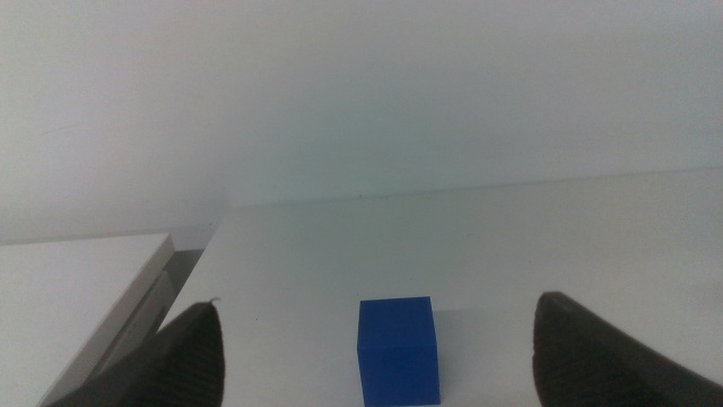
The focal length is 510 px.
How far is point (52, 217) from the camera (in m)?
0.656
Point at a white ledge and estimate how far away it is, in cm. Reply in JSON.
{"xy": [102, 295], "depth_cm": 49.1}
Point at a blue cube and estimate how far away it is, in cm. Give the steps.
Position in the image: (397, 347)
Edge pixels: (357, 355), (436, 350)
Apparent size = sqrt((436 - 357)**2 + (355 - 350)**2) = 79 px
Real size ~ 4.8 cm
Distance from the camera = focal length * real size / apparent size = 510 * 4.8 / 79 = 31.0 cm
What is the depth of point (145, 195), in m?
0.640
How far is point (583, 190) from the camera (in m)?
0.592
